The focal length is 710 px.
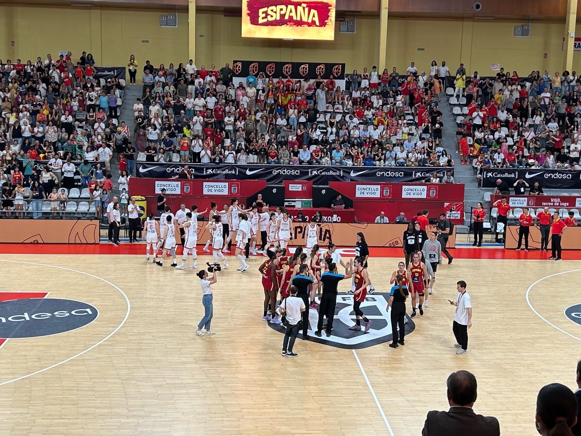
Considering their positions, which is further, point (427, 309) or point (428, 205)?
point (428, 205)

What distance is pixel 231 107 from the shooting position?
3233 centimetres

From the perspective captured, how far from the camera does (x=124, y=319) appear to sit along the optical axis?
1566 cm

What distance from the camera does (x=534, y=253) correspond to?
2452 centimetres

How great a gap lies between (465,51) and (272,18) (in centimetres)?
1144

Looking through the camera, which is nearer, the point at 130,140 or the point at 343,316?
the point at 343,316

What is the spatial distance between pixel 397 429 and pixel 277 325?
509 centimetres

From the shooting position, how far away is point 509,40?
3886cm

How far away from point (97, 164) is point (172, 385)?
59.2ft

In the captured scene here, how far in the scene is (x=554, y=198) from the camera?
28.0 meters

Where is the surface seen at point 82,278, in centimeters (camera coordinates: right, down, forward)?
(-568, 164, 1926)

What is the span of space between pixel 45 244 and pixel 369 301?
11939 millimetres

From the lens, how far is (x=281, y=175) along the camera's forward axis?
2668cm

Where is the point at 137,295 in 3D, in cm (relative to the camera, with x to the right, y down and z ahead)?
(-382, 192, 1761)

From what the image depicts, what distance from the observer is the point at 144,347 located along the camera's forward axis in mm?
13865

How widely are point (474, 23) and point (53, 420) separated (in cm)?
3405

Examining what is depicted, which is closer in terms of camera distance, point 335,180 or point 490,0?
point 335,180

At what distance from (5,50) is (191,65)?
33.4ft

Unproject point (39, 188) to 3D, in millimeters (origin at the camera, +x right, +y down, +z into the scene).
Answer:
(-9337, -1114, 26051)

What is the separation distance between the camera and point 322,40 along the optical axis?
3687cm

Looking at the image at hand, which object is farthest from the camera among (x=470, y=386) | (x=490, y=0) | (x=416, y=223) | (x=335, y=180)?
(x=490, y=0)

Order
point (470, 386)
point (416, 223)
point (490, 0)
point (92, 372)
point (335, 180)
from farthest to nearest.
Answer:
point (490, 0) → point (335, 180) → point (416, 223) → point (92, 372) → point (470, 386)

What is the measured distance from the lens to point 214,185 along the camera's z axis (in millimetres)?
26069
